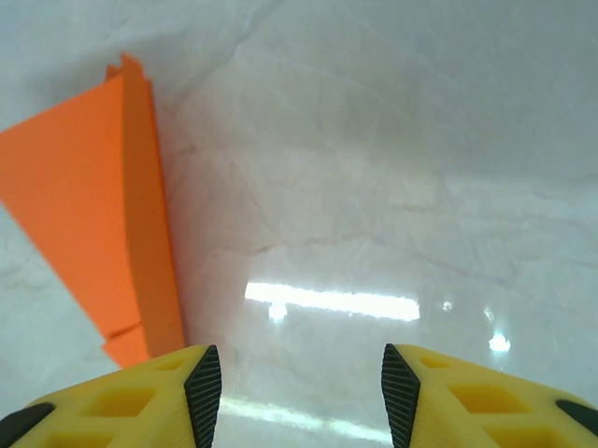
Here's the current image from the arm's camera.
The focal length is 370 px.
Input: So how far away from us is the spot at (435, 50) in this picture?
Output: Looks like 0.130 m.
Input: Can you tell if the spot at (492, 164) is closer to the camera than the spot at (199, 167)? (Y/N)
Output: Y
Input: How far from the camera would you say the spot at (385, 69) is?
Output: It's 0.136 m away.
Input: Compute the depth of the spot at (286, 129) in camera coordinates.
Output: Looks like 0.150 m.
Input: Between the spot at (457, 304) and the spot at (286, 129), what's the distance?
Output: ~0.104 m
Input: Tell me how far into the scene the spot at (457, 304) sits, measured from the camera.
Output: It's 0.157 m away.
Input: Estimate how far the spot at (199, 167) lies from the spot at (389, 121) in the physical scene.
Output: 0.083 m or so.
